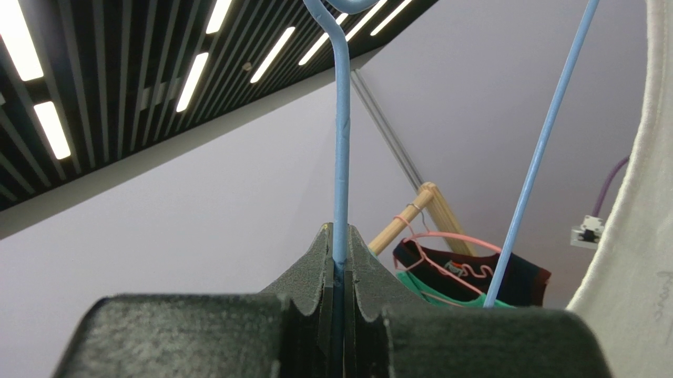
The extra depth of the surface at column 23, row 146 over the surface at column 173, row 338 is 248 cm.
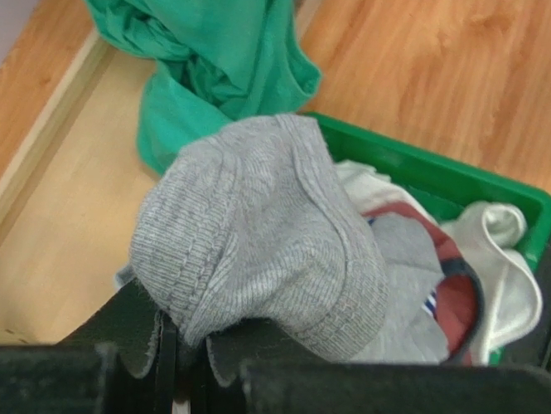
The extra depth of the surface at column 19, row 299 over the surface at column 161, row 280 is 51 cm.
